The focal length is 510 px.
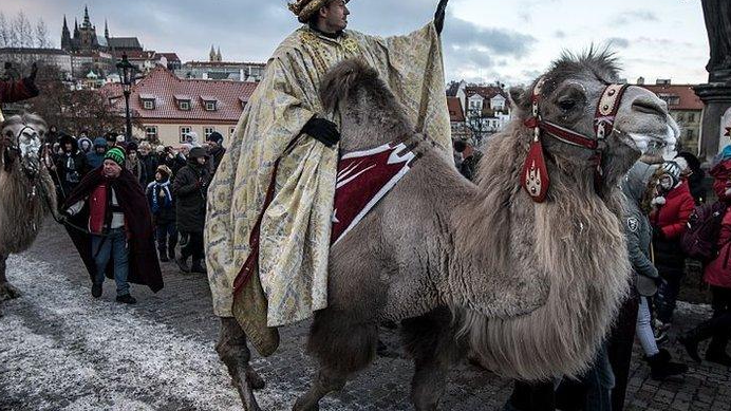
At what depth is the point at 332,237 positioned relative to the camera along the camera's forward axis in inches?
119

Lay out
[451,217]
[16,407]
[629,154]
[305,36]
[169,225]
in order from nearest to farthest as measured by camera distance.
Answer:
[629,154]
[451,217]
[305,36]
[16,407]
[169,225]

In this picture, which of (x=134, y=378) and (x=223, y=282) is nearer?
(x=223, y=282)

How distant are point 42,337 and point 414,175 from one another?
492 cm

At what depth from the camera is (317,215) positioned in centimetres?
298

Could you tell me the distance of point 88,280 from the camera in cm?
787

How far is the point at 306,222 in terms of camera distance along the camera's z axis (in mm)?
2974

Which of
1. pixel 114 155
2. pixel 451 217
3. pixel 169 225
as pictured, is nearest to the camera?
pixel 451 217

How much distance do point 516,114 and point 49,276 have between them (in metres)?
8.10

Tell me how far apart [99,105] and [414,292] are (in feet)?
105

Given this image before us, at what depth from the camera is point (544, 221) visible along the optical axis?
8.12ft

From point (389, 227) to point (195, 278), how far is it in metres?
6.29

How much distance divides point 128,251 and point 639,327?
6203mm

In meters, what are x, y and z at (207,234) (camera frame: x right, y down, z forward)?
(-1.15, 0.21, 3.64)

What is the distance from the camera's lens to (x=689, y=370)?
18.0ft

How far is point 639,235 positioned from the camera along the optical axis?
428 centimetres

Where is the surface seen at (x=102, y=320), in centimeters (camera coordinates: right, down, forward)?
(-327, 143, 614)

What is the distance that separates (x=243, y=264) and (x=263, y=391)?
1.87m

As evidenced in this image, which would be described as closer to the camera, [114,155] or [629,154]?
[629,154]

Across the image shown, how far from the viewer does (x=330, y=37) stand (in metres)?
3.49

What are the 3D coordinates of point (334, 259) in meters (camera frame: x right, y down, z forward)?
(-0.19, 0.31, 2.99)

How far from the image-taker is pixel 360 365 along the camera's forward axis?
3.15 m
